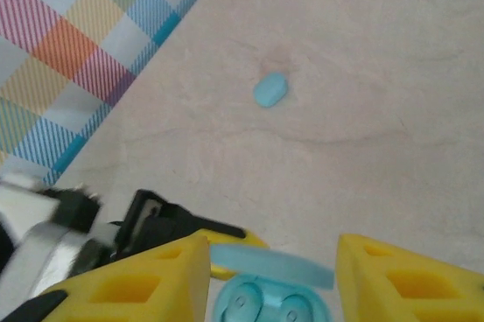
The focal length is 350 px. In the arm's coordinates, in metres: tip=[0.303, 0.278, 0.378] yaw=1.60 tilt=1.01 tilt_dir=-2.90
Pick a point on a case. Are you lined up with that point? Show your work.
Case: pixel (270, 307)
Spot straight below the gripper: (315, 273)
Offset right in the picture ≈ -0.026 m
Offset up in the picture ≈ -0.011 m
Picture right, in the arm's axes = (cos(yaw), sin(yaw)) = (cos(1.60), sin(1.60)) = (-0.029, 1.000)
Picture up, in the arm's axes = (-sin(yaw), cos(yaw)) = (-1.000, -0.029)
Move = offset right × picture right + offset up × picture up = -0.026 × (-0.029, 1.000) + (-0.011) × (-1.000, -0.029) = (0.012, -0.026) m
New position = tip + move = (0.303, 0.278) + (0.012, -0.026) = (0.315, 0.252) m
Distance to move = √(0.012² + (-0.026)²) = 0.029 m
Lined up (within 0.02 m)? 0.029 ≥ 0.02, so no
